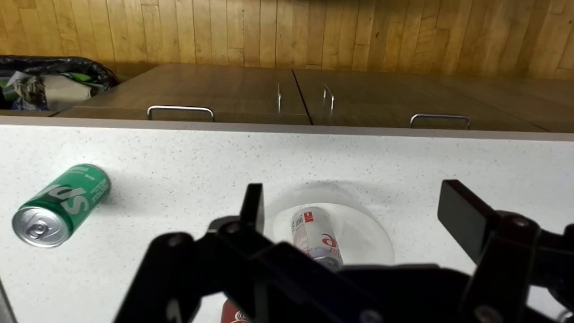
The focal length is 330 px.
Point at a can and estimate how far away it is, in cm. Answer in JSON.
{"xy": [50, 216], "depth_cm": 34.1}
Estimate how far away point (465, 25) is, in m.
1.201
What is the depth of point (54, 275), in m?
0.500
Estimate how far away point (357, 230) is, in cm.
48.7
